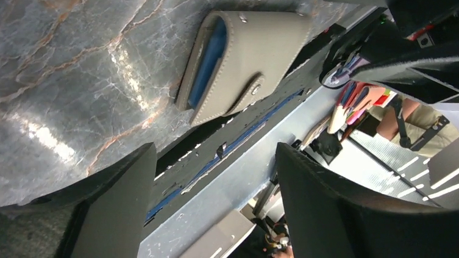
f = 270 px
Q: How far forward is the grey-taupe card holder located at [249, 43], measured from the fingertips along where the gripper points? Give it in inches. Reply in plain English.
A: 2.0 in along the approach axis.
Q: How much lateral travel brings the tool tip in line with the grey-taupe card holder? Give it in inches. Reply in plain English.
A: Looks like 0.8 in to the right.
